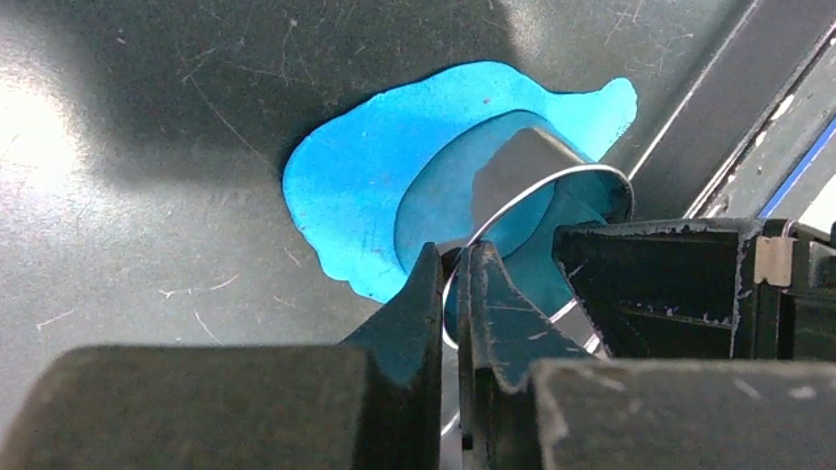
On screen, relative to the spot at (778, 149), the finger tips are lower.
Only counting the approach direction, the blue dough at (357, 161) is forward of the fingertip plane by 0.020m.
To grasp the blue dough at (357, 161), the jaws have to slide left.
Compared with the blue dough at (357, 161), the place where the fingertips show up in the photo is lower.
